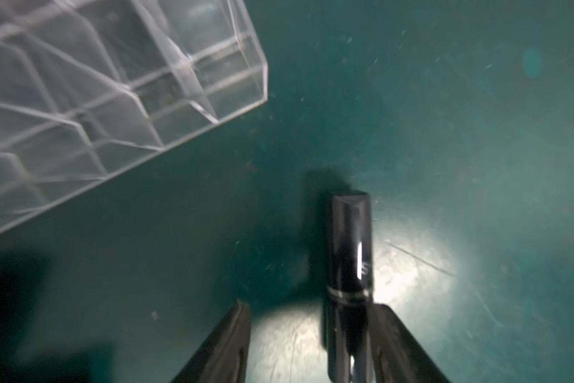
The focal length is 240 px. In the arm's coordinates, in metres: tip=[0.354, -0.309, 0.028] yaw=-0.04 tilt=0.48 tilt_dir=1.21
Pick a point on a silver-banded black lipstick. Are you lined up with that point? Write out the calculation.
Silver-banded black lipstick: pixel (349, 262)
Spot straight below the gripper: (305, 300)
Error right in the picture ≈ 0.014 m
Error up in the picture ≈ 0.021 m
Picture right, in the arm's axes = (cos(yaw), sin(yaw)) = (cos(-0.04), sin(-0.04)) = (0.999, -0.040)
Picture up, in the arm's axes = (-sin(yaw), cos(yaw)) = (0.040, 0.999)
Move = error right × picture right + error up × picture up = 0.014 × (0.999, -0.040) + 0.021 × (0.040, 0.999) = (0.015, 0.020) m
Goal = tip + move = (0.354, -0.309) + (0.015, 0.020) = (0.369, -0.289) m
Length of the move = √(0.015² + 0.020²) = 0.025 m
Lined up (within 0.02 m)? 0.025 ≥ 0.02, so no
